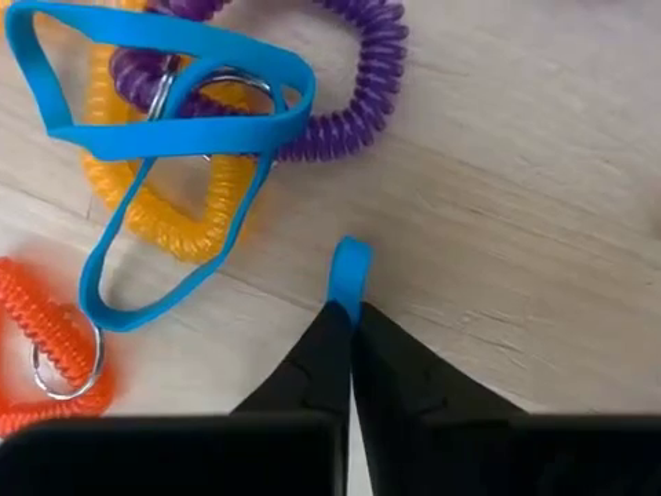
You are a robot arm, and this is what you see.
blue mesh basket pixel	No blue mesh basket in this image
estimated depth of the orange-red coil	11.4 cm
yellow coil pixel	(x=170, y=207)
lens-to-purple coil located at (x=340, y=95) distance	9.1 cm
